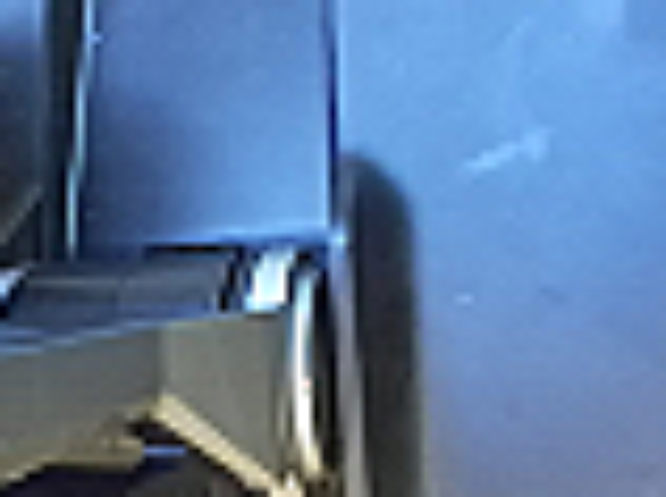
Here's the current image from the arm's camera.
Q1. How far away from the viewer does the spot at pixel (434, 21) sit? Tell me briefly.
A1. 42.6 cm.

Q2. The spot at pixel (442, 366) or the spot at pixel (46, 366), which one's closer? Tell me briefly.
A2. Pretty sure it's the spot at pixel (46, 366).

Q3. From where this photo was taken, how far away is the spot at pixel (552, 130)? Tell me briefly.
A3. The spot at pixel (552, 130) sits about 40.8 cm away.

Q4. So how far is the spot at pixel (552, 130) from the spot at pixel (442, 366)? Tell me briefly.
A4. Somewhere around 13.1 cm.

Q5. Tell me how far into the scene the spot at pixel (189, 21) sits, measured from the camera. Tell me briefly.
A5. The camera is 49.3 cm from the spot at pixel (189, 21).

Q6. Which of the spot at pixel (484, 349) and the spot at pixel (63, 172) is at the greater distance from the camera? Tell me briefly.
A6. My answer is the spot at pixel (63, 172).

